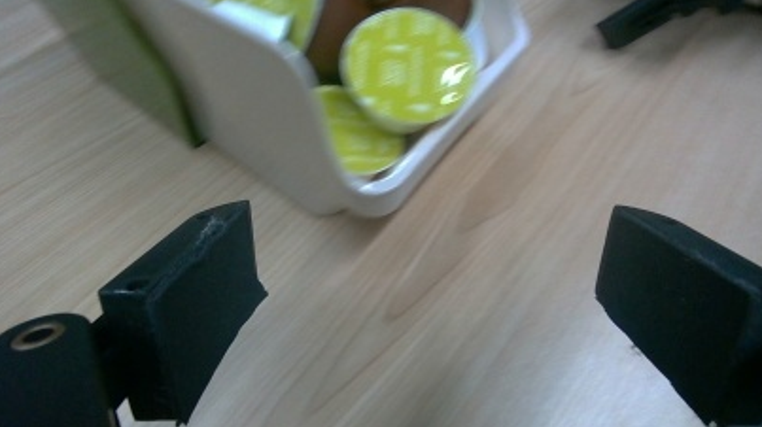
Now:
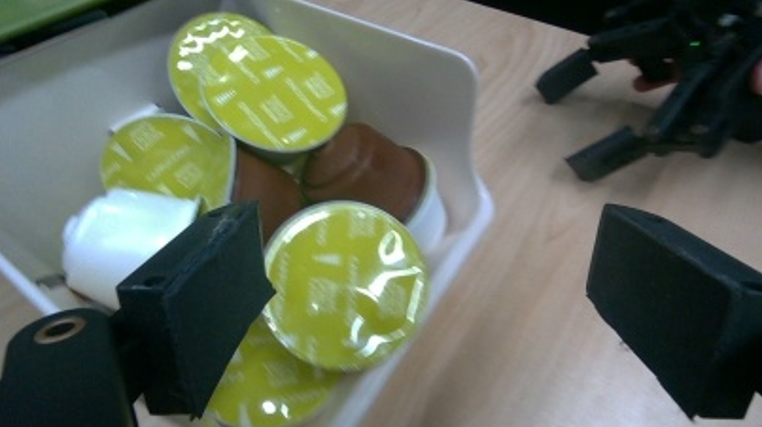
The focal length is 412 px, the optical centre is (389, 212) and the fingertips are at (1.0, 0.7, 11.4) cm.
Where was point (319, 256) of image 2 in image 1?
[391, 44]
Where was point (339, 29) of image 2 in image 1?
out of view
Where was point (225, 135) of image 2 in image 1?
out of view
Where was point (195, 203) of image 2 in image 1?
[288, 18]
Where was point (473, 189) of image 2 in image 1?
[510, 24]
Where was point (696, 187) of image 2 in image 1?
[718, 55]
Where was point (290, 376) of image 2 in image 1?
[366, 145]
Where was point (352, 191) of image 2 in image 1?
[414, 5]
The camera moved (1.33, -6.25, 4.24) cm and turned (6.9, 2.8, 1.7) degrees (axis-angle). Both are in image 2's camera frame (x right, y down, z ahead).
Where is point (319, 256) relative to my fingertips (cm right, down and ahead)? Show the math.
In image 1: (391, 44)
Lens distortion: small
Without the rotation = (391, 44) rotated by (-6.9, -2.8, -1.7) degrees = (367, 100)
Shift in y = 100 − 256 = -156 px
Pixels from centre = 100 − 212 = -112 px
Depth = (focal length × move down − pixels from centre × move ahead) / shift = (412 × (-6.25) − (-112) × 4.24) / (-156) = (-2575 − (-474.88)) / (-156) = -2100.12 / (-156) = 13.5 cm
Right of the camera = (x − centre x) × depth / focal length = (319 − 389) × 13.5 / 412 = -2.3 cm
Down from the camera = (y − centre y) × depth / focal length = (256 − 212) × 13.5 / 412 = 1.4 cm
Offset = (right, down, depth) − fingertips = (-2.3, 1.4, 13.5) − (1.0, 0.7, 11.4) = (-3.3, 0.7, 2.1) cm
If I closed now, would that point be between the fingertips? no
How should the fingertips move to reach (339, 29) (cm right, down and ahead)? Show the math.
In image 1: out of view, so can't triangulate
Depth by eye ≈ 16.4 cm
Right of the camera = (x − centre x) × depth / focal length = (339 − 389) × 16.4 / 412 = -2.0 cm
Down from the camera = (y − centre y) × depth / focal length = (29 − 212) × 16.4 / 412 = -7.3 cm
Offset = (right, down, depth) − fingertips = (-2.0, -7.3, 16.4) − (1.0, 0.7, 11.4) = (-3.0, -8.0, 5.0) cm
If I closed now, would that point be between the fingertips? no
